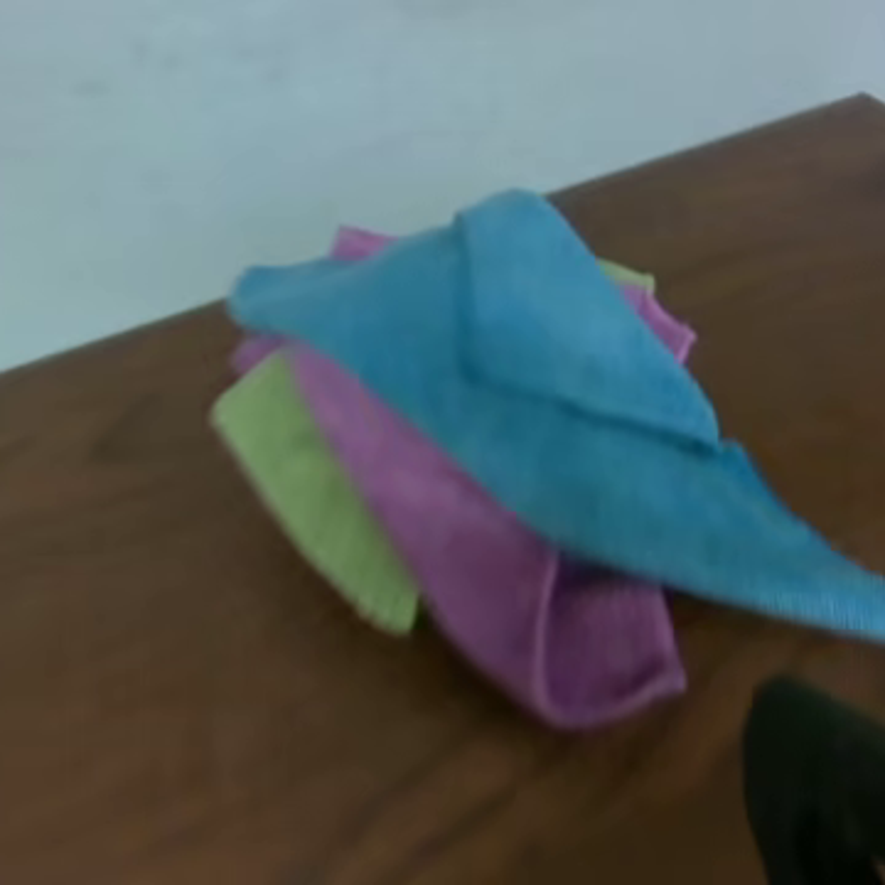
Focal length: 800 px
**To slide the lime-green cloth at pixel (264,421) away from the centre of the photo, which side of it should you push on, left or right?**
Right

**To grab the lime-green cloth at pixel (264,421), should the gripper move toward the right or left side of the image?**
Left

